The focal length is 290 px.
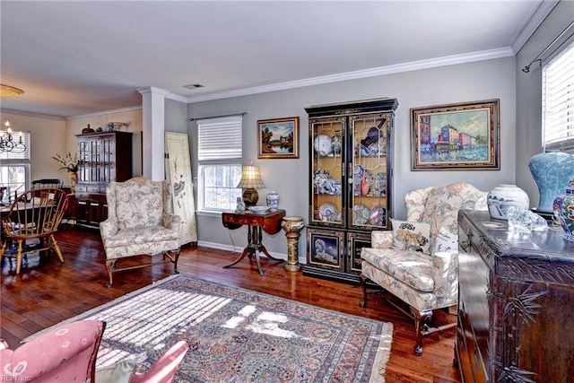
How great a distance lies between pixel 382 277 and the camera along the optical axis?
240cm

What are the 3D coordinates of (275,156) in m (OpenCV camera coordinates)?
(-0.16, -0.49, 4.07)

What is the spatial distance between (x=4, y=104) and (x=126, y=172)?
2476 millimetres

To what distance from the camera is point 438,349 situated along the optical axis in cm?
204

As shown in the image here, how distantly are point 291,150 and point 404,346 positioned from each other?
2.64 meters

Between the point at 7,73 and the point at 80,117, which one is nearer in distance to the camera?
the point at 7,73

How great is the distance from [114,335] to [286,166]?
2.67 m

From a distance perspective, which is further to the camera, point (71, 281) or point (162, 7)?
point (71, 281)

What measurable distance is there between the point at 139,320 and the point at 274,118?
288cm

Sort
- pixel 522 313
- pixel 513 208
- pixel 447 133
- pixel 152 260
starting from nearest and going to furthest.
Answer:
1. pixel 522 313
2. pixel 513 208
3. pixel 447 133
4. pixel 152 260

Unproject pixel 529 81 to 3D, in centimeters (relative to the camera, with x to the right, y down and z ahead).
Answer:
(210, -95, 249)

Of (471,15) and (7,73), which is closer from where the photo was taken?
(471,15)

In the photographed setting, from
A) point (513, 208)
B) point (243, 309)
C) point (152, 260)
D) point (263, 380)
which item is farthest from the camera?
point (152, 260)

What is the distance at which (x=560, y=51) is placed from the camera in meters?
1.91

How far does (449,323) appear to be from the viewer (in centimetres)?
237

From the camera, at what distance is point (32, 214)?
365 centimetres

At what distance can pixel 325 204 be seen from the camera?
344cm

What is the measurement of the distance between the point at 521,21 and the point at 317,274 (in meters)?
3.00

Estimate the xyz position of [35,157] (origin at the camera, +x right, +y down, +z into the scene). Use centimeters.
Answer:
(-537, -73, 614)

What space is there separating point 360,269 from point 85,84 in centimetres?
448

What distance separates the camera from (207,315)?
247 cm

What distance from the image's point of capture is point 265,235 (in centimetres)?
420

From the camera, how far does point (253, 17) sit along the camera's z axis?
2.27 m
